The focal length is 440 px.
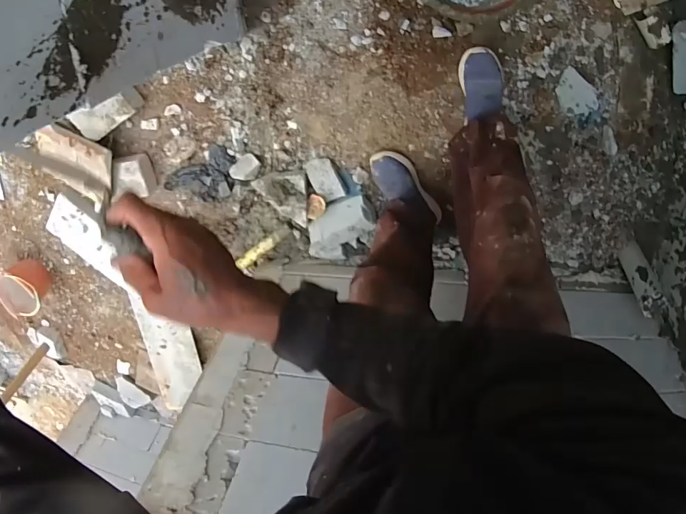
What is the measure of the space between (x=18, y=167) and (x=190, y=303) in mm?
1458

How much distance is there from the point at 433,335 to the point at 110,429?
2.267 metres

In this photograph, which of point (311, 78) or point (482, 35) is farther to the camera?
point (311, 78)

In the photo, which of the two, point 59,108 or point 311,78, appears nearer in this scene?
point 59,108

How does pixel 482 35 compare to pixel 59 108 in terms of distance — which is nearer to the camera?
pixel 59 108

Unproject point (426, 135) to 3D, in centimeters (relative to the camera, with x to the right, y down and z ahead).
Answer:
(22.4, -31.1, 109.9)

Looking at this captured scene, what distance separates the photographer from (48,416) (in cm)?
244.0

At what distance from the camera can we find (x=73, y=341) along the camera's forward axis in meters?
1.821

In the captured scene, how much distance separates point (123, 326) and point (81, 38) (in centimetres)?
149.0

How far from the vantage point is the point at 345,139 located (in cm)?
114.6

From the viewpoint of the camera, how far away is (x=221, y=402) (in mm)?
961

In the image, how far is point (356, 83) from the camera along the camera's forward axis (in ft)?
3.436

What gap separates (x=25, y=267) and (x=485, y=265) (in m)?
1.727

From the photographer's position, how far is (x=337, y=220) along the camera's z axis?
1.238 m

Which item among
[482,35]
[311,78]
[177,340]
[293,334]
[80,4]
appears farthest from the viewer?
[177,340]

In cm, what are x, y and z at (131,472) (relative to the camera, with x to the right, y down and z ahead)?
(-98.4, 108.5, 178.3)

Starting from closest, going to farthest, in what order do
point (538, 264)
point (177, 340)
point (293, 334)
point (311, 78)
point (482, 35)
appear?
1. point (293, 334)
2. point (538, 264)
3. point (482, 35)
4. point (311, 78)
5. point (177, 340)

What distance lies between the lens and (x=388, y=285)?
0.790 meters

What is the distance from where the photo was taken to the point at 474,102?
3.003 feet

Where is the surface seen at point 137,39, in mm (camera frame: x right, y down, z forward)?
(-303, -341, 562)

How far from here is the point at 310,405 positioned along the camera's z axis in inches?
37.33

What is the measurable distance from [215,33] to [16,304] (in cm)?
148.3

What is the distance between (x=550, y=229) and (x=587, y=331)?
1.044 feet
